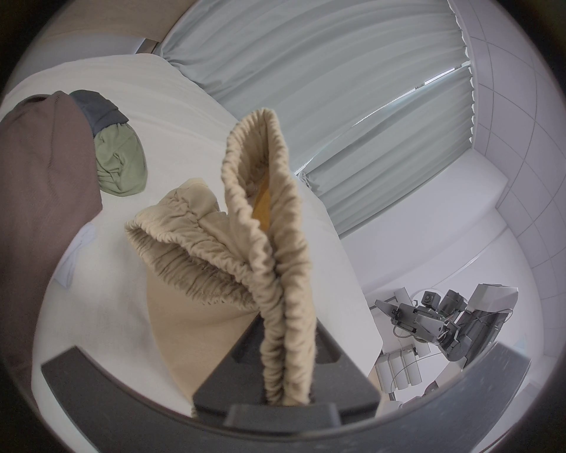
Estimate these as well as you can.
Let me know the depth of pixel (414, 181).
Options: 2 ft | 5 ft
5 ft
Need depth of pixel (365, 201) from the camera.
Options: 6 ft | 3 ft
6 ft
Which is closer: pixel (419, 190), pixel (364, 343)?
Options: pixel (419, 190) | pixel (364, 343)
pixel (364, 343)
